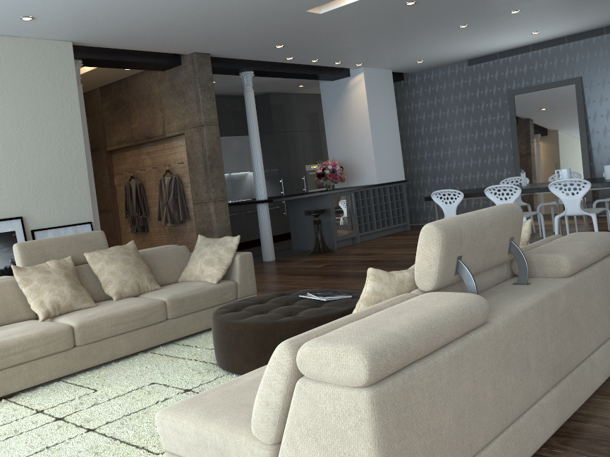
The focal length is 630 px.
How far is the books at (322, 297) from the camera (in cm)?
418.6
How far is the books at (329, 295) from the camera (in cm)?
419.1
